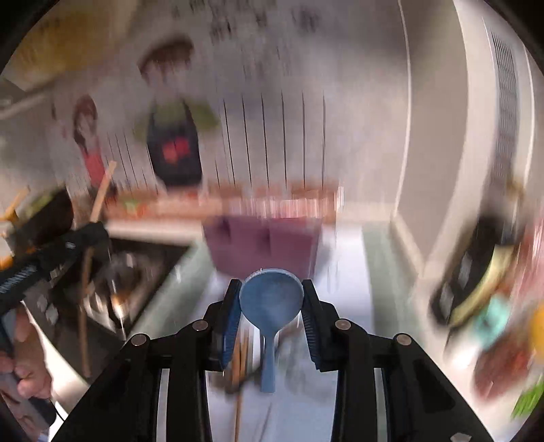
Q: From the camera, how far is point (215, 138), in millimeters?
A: 426 mm from the camera.
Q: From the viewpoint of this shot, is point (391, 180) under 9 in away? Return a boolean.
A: false
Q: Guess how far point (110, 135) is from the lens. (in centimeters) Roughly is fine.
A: That's 45 cm.
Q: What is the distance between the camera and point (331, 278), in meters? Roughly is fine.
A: Depth: 0.37 m.
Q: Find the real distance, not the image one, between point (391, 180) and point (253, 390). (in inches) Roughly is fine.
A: Just about 19 in.
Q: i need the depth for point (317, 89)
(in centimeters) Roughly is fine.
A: Point (317, 89) sits about 33 cm away.
